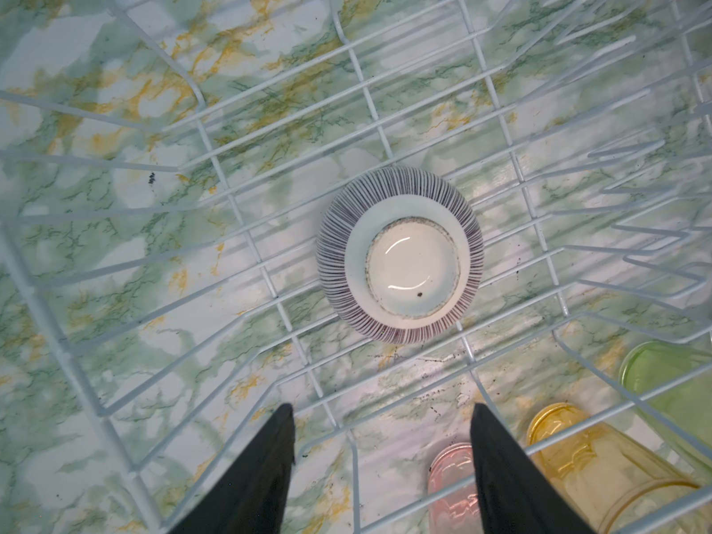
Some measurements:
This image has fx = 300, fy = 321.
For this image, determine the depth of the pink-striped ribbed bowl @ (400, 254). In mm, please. Depth: 152 millimetres.
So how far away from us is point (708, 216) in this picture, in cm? Maybe 22.4 centimetres.
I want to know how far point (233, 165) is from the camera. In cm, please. The camera is 22.7 centimetres from point (233, 165).
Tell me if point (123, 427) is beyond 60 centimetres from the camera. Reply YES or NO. NO.
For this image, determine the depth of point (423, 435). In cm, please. Approximately 25.4 centimetres.
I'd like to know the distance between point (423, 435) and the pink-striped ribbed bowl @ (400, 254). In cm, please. Estimated: 17.4 centimetres.
